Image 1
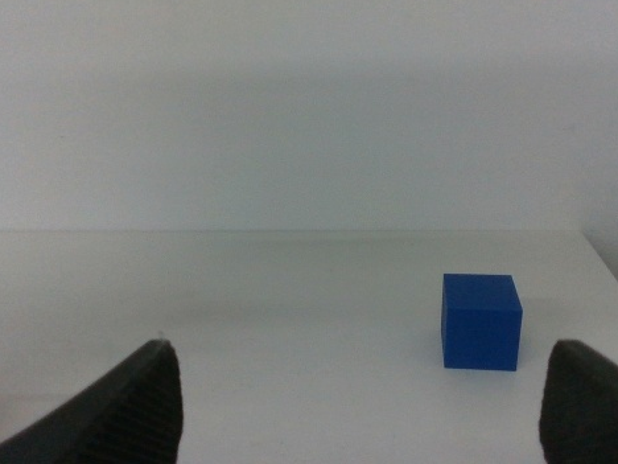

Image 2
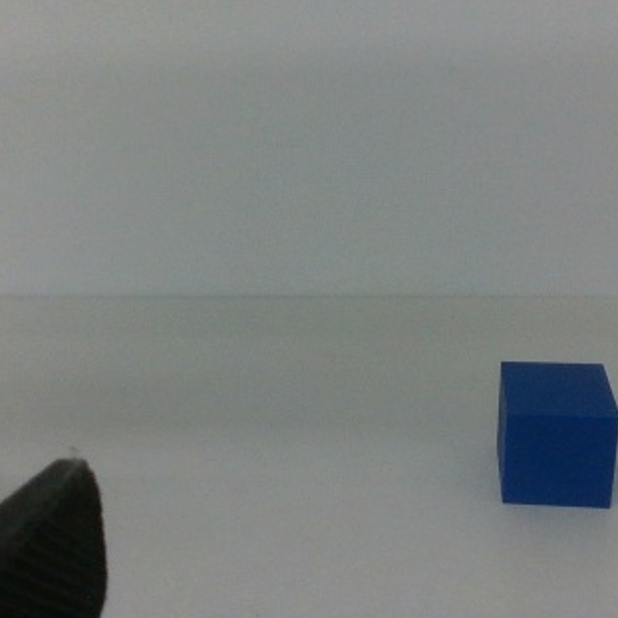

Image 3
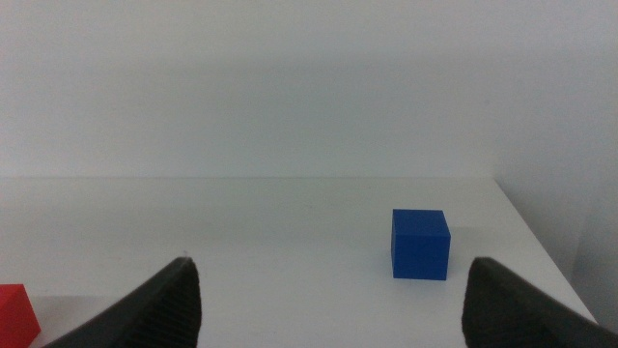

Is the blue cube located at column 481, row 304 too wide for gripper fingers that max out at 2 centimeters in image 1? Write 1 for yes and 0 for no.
1

